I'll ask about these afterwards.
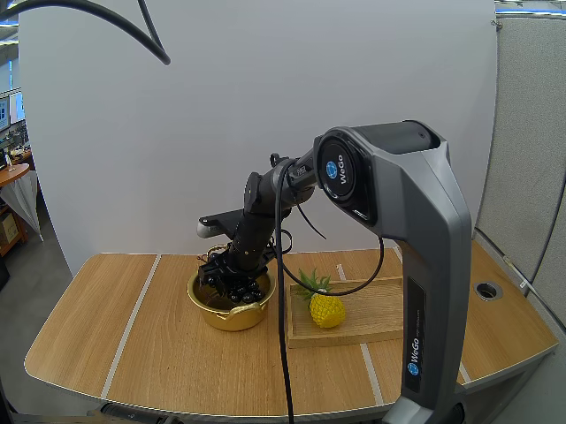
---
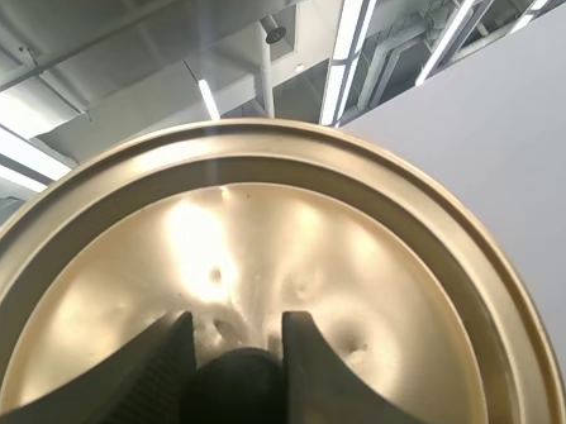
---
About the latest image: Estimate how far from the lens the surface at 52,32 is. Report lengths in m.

1.94

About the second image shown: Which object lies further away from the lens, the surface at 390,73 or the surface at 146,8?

surface at 390,73

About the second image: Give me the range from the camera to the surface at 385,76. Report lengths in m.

4.21

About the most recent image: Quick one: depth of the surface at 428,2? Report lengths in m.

3.52

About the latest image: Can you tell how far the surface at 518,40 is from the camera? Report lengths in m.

0.45

